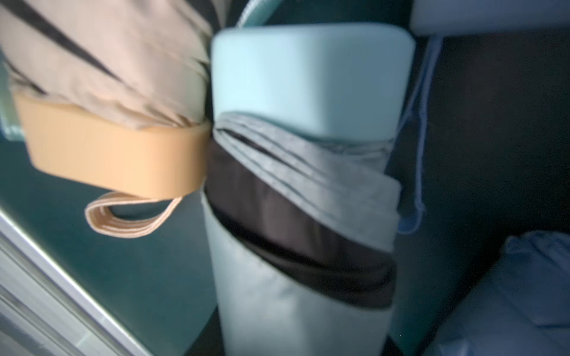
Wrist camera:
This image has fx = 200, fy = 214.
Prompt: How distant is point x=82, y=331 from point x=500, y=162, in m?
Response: 0.235 m

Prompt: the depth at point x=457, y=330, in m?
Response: 0.097 m

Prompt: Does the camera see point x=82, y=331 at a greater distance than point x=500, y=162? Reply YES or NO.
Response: YES

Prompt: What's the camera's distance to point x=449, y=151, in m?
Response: 0.081 m

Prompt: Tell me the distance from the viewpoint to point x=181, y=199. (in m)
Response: 0.090 m

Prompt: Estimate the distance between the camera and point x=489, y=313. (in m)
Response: 0.086 m

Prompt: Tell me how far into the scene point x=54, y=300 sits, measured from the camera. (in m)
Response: 0.112 m

